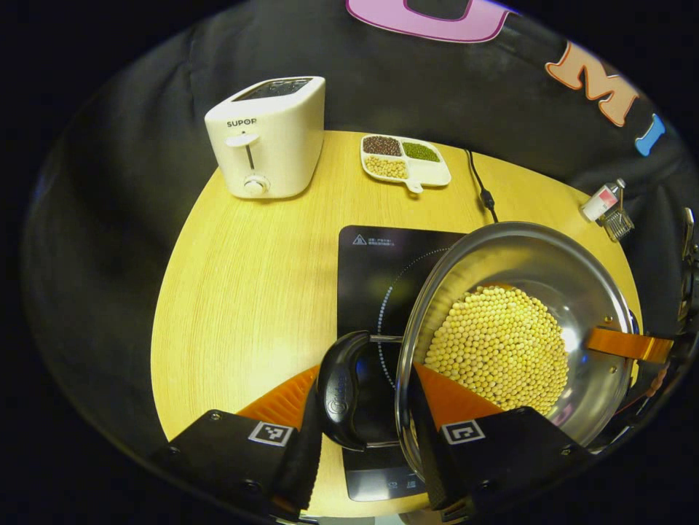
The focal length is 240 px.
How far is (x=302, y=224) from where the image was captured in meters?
0.296

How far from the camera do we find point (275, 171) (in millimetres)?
262

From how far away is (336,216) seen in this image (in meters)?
0.306

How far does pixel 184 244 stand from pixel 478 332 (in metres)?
0.376

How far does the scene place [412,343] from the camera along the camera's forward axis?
0.402 feet

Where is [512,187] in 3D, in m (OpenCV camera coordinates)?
(0.348, -0.188, 0.387)

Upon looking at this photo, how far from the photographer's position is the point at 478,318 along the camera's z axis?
0.591 ft

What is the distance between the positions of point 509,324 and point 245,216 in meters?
0.352

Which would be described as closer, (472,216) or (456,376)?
(456,376)

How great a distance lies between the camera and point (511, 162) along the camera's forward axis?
42.2 cm

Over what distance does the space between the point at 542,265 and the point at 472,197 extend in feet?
0.708

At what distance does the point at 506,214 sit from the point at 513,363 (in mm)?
309

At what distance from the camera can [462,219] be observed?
32.1 cm

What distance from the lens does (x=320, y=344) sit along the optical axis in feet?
0.733

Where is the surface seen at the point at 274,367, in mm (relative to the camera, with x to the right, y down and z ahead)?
(-79, 121, 207)

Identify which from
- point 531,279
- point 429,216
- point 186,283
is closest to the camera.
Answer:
point 531,279

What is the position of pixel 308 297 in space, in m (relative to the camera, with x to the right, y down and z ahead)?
(-0.045, 0.043, 0.248)

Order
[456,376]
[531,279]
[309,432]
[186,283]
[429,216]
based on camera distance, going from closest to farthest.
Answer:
1. [309,432]
2. [456,376]
3. [531,279]
4. [186,283]
5. [429,216]

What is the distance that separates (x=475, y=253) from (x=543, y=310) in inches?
5.10

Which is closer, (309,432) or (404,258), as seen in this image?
(309,432)

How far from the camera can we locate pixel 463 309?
186mm

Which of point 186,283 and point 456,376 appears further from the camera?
point 186,283

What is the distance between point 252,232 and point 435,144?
410 millimetres
